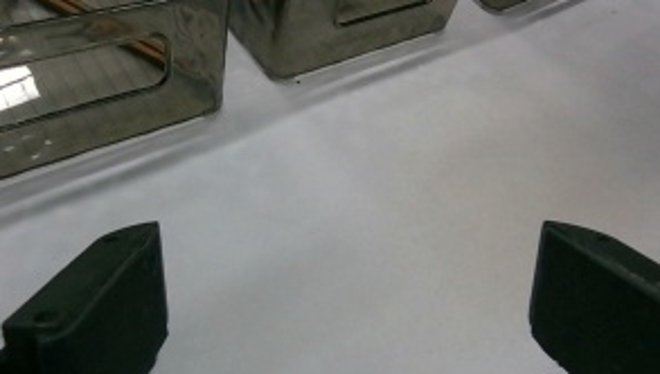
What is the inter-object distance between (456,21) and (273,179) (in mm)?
211

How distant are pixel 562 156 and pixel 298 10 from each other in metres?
0.184

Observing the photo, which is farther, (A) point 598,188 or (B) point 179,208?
(A) point 598,188

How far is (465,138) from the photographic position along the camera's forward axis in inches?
11.91

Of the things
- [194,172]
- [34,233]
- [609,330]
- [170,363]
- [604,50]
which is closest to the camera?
[609,330]

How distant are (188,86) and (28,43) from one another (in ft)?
0.253

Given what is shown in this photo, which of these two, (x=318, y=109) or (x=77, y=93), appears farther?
(x=318, y=109)

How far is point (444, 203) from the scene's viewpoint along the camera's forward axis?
0.268m

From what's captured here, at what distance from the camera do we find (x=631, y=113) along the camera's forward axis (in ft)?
1.162

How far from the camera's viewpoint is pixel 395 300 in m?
0.227

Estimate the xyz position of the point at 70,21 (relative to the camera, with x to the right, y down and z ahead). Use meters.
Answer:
(-0.096, -0.061, 0.181)

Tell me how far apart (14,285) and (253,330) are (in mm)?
100

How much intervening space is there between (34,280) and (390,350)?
6.06 inches

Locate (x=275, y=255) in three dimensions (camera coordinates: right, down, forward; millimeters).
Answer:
(-25, 32, 228)

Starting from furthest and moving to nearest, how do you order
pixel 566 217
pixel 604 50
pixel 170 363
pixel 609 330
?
pixel 604 50 → pixel 566 217 → pixel 170 363 → pixel 609 330

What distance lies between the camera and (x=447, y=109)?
315mm

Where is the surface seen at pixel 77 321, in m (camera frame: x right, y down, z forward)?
(-0.034, 0.018, 0.063)

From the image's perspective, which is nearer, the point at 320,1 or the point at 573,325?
the point at 573,325

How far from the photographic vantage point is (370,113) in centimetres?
29.7

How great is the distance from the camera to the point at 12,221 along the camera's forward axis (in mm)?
209

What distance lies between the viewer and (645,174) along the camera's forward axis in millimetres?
318

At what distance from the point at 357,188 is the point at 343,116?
0.052 m

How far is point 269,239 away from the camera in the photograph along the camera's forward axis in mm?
232
